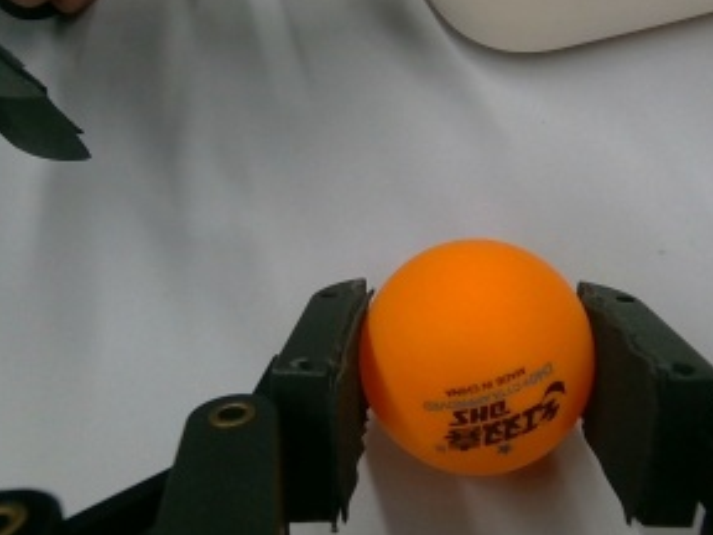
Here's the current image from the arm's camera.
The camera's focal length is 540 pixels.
Determine the physical width of the orange ball. Answer: 3.2cm.
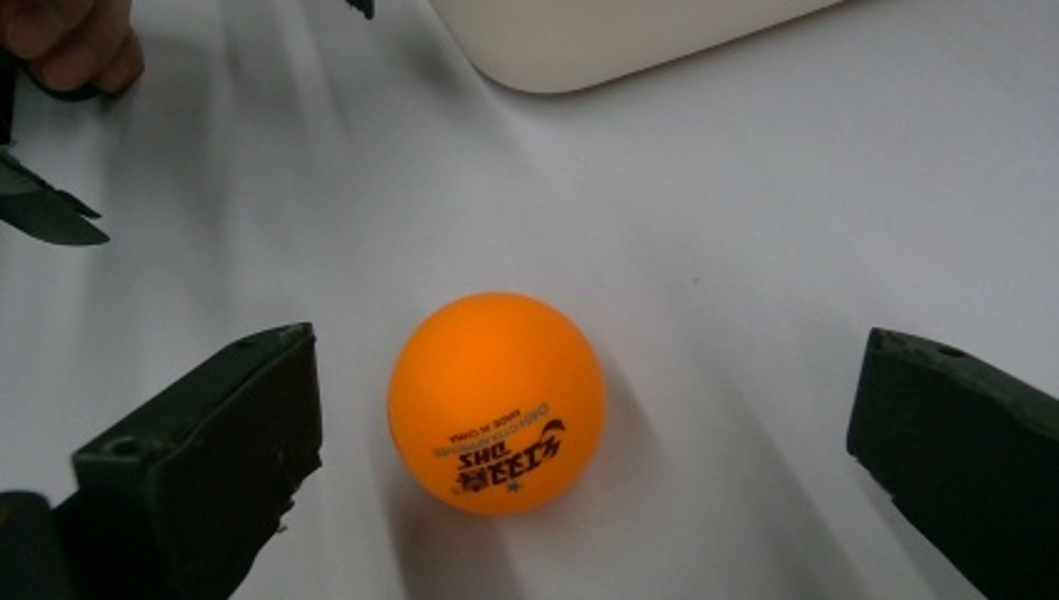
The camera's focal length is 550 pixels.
Determine the physical width of the small orange plastic ball. Answer: 3.8cm.
